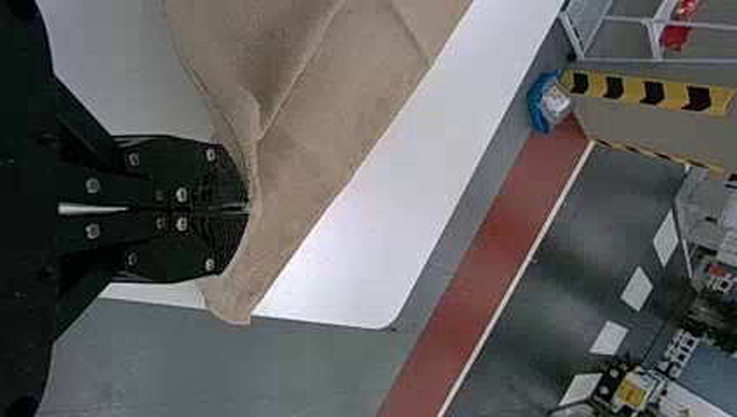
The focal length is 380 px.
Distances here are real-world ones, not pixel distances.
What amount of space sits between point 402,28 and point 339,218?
0.807 ft

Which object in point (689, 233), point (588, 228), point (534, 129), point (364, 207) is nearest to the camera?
point (364, 207)

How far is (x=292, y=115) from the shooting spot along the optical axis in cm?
40.0

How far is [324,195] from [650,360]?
1316.3 cm

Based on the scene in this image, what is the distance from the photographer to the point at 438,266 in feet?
7.136

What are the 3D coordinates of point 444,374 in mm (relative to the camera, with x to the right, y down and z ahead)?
(512, 1227, 2752)

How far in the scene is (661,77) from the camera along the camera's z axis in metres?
1.890

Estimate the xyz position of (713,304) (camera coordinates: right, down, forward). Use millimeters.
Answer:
(10266, 2968, 11328)

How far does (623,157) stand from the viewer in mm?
3434

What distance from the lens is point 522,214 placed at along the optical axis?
2587mm

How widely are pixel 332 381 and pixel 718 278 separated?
13750 millimetres

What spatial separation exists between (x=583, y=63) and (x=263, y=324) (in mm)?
2215

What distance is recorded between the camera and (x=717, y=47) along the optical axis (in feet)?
5.839

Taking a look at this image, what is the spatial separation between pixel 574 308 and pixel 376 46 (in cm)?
463.7

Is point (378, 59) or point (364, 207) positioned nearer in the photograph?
point (378, 59)

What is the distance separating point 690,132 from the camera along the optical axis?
2.031 m

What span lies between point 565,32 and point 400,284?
210.6 cm

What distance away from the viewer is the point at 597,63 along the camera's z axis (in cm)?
212.5

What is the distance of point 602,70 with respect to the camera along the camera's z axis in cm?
208.8

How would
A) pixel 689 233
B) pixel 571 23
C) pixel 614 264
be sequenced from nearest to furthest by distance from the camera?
pixel 571 23
pixel 614 264
pixel 689 233

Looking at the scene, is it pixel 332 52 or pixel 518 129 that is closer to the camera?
pixel 332 52

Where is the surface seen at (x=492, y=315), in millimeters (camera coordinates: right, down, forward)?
(915, 837, 2904)

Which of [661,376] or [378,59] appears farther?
[661,376]
